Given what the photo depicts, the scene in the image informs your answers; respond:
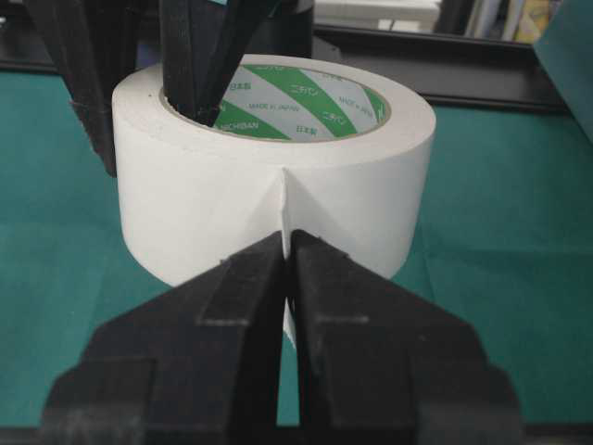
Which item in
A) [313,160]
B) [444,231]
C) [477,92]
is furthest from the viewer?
[477,92]

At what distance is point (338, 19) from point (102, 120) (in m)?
1.00

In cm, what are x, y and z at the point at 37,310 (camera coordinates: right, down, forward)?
(-16.9, 5.2, 40.0)

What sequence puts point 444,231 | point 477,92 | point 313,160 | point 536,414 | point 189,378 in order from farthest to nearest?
1. point 477,92
2. point 444,231
3. point 536,414
4. point 313,160
5. point 189,378

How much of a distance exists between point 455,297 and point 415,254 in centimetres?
5.0

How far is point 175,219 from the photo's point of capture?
6.85 inches

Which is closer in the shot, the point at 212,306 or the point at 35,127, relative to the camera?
the point at 212,306

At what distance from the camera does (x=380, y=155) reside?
0.17m

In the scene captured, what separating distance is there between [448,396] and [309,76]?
0.19 m

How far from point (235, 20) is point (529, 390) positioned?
0.31 meters

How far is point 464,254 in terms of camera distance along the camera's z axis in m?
0.48

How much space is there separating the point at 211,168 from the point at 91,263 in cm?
30.5

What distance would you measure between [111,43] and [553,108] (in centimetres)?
60.2

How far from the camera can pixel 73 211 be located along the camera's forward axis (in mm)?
478

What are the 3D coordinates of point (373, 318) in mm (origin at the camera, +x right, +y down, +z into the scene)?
(12, 13, 91)

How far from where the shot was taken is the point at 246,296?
103 millimetres

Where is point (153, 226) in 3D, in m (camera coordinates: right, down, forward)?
(-0.042, -0.001, 0.183)

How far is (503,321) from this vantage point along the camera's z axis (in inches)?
17.01

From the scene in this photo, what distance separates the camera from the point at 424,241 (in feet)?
1.61

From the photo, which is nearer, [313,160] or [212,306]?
[212,306]

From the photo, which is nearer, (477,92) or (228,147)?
(228,147)

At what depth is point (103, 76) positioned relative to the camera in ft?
0.68

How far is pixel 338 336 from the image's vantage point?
85 millimetres
